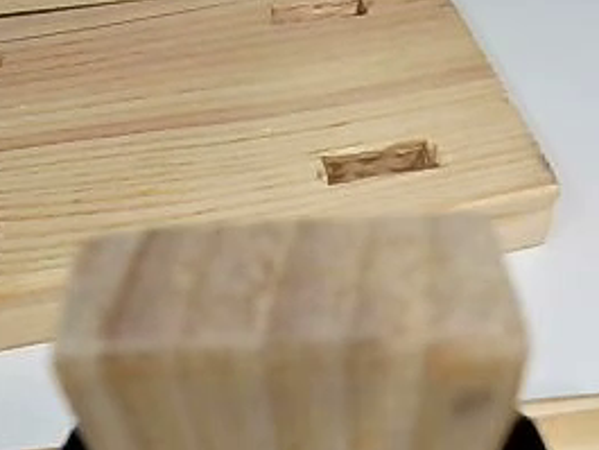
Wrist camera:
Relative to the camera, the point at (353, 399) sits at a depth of 5 cm.
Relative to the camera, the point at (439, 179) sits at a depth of 20 cm.
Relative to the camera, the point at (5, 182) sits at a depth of 22 cm.
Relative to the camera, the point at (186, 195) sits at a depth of 21 cm.
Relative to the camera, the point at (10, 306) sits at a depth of 19 cm.
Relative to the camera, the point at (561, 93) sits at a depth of 26 cm.
